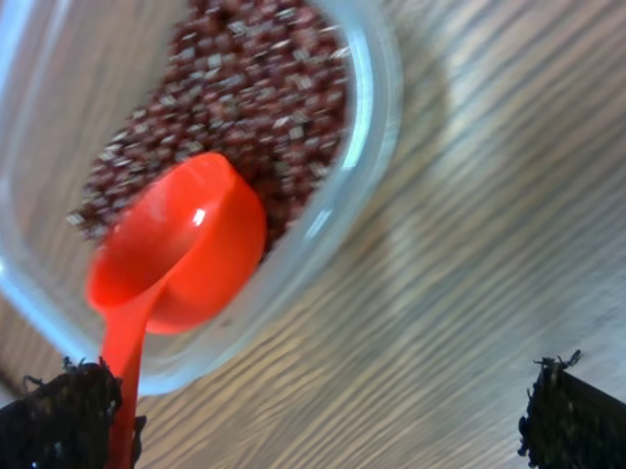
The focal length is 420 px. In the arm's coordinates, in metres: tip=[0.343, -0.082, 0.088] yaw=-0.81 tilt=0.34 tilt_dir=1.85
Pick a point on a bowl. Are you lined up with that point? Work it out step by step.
Bowl: at (61, 60)
Going straight down, the gripper lands at: (396, 256)
Offset right in the picture: about -0.176 m
Offset up in the picture: about 0.085 m
Picture right, in the arm's axes = (cos(yaw), sin(yaw)) = (cos(-0.81), sin(-0.81)) = (0.689, -0.724)
Picture up, in the arm's axes = (-sin(yaw), cos(yaw)) = (0.724, 0.689)
Move = offset right * picture right + offset up * picture up = -0.176 * (0.689, -0.724) + 0.085 * (0.724, 0.689) = (-0.060, 0.186) m
Goal = tip + move = (0.343, -0.082) + (-0.060, 0.186) = (0.283, 0.104) m
Distance to move = sqrt((-0.060)^2 + 0.186^2) = 0.195 m
Lined up (within 0.02 m)? 0.195 >= 0.02, so no
